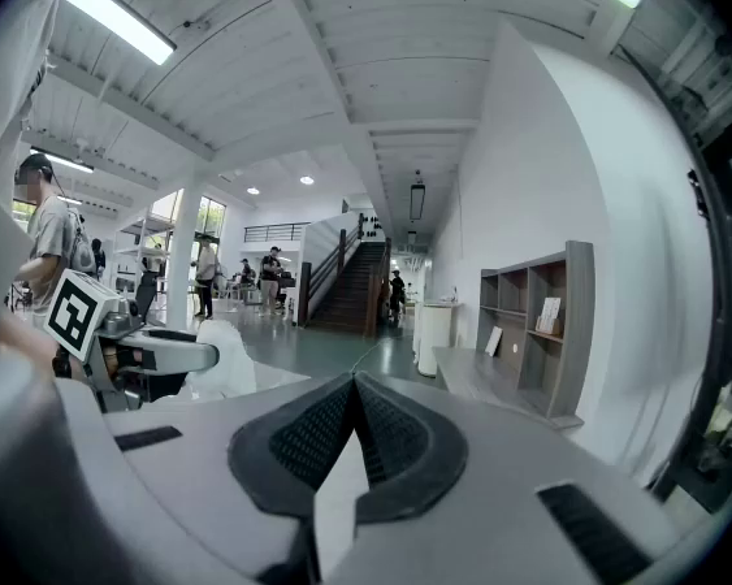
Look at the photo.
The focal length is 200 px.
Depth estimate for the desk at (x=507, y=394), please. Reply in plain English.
That's 0.71 m.
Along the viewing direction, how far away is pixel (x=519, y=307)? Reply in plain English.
It's 1.00 m away.
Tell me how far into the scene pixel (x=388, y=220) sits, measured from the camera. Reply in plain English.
Estimated at 4.24 m.
